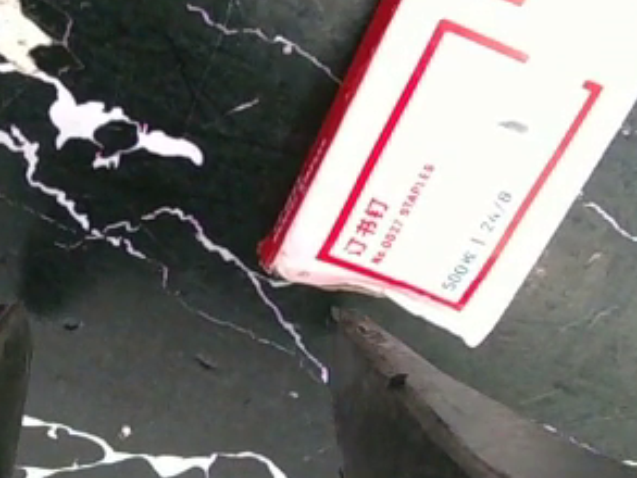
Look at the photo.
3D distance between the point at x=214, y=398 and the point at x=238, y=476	1.9 centimetres
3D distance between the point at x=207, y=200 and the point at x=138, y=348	3.3 centimetres
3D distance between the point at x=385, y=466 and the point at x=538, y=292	5.9 centimetres
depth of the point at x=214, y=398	16.3 centimetres
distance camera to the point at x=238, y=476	17.1 centimetres
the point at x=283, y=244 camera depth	13.9 centimetres
